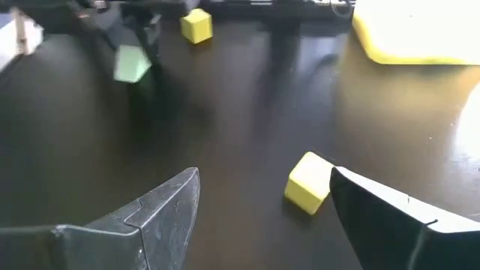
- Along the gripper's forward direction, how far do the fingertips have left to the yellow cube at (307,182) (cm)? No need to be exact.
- Approximately 6 cm.
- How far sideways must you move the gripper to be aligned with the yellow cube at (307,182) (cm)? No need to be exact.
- Right 3 cm.
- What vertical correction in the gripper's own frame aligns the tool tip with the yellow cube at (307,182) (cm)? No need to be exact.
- Down 4 cm.
